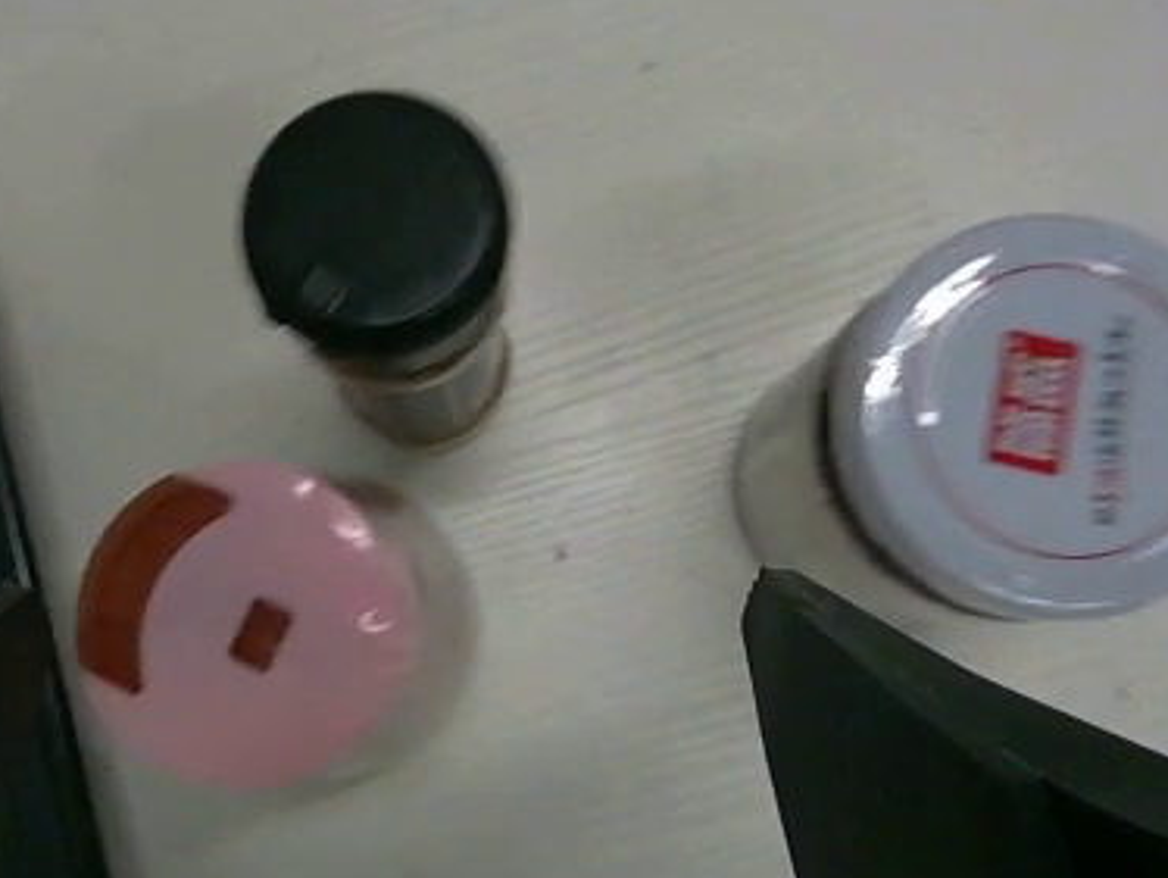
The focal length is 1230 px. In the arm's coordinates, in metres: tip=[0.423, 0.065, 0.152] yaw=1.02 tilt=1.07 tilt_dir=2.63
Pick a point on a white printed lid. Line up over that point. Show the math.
White printed lid: pixel (1047, 398)
Going straight down, the gripper lands at: (411, 618)
Error right in the picture ≈ 0.095 m
Error up in the picture ≈ 0.031 m
Picture right, in the arm's axes = (cos(yaw), sin(yaw)) = (cos(1.02), sin(1.02)) = (0.523, 0.852)
Picture up, in the arm's axes = (-sin(yaw), cos(yaw)) = (-0.852, 0.523)
Move = error right × picture right + error up × picture up = 0.095 × (0.523, 0.852) + 0.031 × (-0.852, 0.523) = (0.023, 0.097) m
Goal = tip + move = (0.423, 0.065) + (0.023, 0.097) = (0.446, 0.162) m
Length of the move = √(0.023² + 0.097²) = 0.100 m
Already lined up (within 0.02 m)? 0.100 ≥ 0.02, so no
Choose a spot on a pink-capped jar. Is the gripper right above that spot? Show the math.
Pink-capped jar: pixel (273, 623)
Going straight down, the gripper lands at: (411, 618)
Error right in the picture ≈ -0.020 m
Error up in the picture ≈ 0.000 m
Picture right, in the arm's axes = (cos(yaw), sin(yaw)) = (cos(1.02), sin(1.02)) = (0.523, 0.852)
Picture up, in the arm's axes = (-sin(yaw), cos(yaw)) = (-0.852, 0.523)
Move = error right × picture right + error up × picture up = -0.020 × (0.523, 0.852) + 0.000 × (-0.852, 0.523) = (-0.010, -0.017) m
Goal = tip + move = (0.423, 0.065) + (-0.010, -0.017) = (0.413, 0.048) m
Length of the move = √((-0.010)² + (-0.017)²) = 0.01972 m
Lined up (within 0.02 m)? 0.01972 < 0.02, so yes
